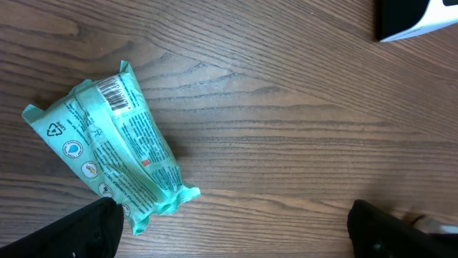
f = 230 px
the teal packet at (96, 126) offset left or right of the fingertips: 0.09 m left.
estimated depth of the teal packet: 0.16 m.
